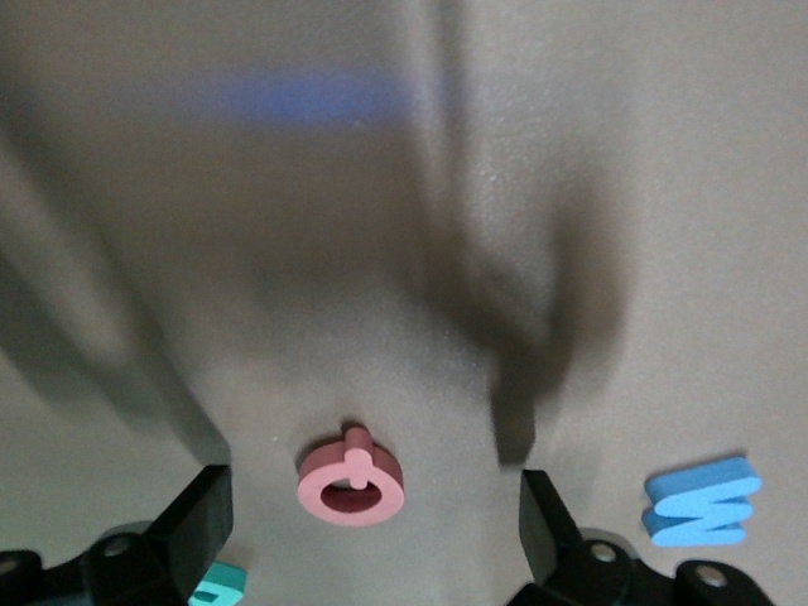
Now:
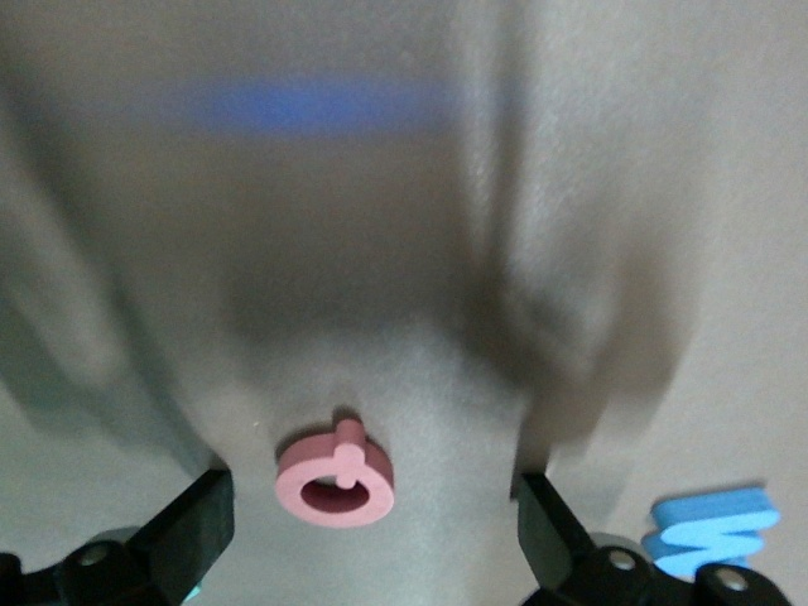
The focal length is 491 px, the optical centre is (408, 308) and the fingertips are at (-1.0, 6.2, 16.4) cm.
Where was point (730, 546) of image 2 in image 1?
[721, 513]
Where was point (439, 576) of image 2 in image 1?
[455, 565]
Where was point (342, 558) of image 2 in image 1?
[364, 555]
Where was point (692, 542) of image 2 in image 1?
[686, 513]
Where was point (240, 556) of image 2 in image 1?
[274, 559]
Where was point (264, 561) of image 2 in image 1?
[295, 561]
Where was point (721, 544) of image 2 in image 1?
[713, 513]
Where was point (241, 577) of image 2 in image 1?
[277, 579]
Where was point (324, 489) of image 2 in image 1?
[341, 492]
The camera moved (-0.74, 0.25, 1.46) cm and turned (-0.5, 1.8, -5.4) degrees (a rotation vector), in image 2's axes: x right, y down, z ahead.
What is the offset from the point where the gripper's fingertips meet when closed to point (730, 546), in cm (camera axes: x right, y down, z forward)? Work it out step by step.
Match in image 1: (721, 513)
Lens distortion: small
Corrected for the turn = (721, 513) rotated by (0.5, -1.8, 5.4) degrees = (679, 531)
Shift in x = 679 - 730 = -51 px
Pixels from centre = 679 - 408 = 271 px
Depth = (focal length * move right - pixels from centre * move ahead) / shift = (491 * (-0.74) - 271 * 1.46) / (-51) = (-363.34 - 395.66) / (-51) = -759 / (-51) = 14.9 cm
Right of the camera ~ 9.9 cm
Down from the camera ~ 7.3 cm
Offset = (right, down, depth) - fingertips = (9.9, 7.3, 14.9) - (-1.0, 6.2, 16.4) = (10.9, 1.1, -1.5) cm
Would the fingertips close on that exact spot? no
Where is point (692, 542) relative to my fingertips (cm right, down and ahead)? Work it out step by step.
Match in image 1: (686, 513)
Lens distortion: small
Corrected for the turn = (686, 513) rotated by (0.5, -1.8, 5.4) degrees = (645, 529)
Shift in x = 645 - 692 = -47 px
Pixels from centre = 645 - 408 = 237 px
Depth = (focal length * move right - pixels from centre * move ahead) / shift = (491 * (-0.74) - 237 * 1.46) / (-47) = (-363.34 - 346.02) / (-47) = -709.36 / (-47) = 15.1 cm
Right of the camera ~ 8.9 cm
Down from the camera ~ 7.3 cm
Offset = (right, down, depth) - fingertips = (8.9, 7.3, 15.1) - (-1.0, 6.2, 16.4) = (9.9, 1.1, -1.3) cm
Would the fingertips close on that exact spot? no
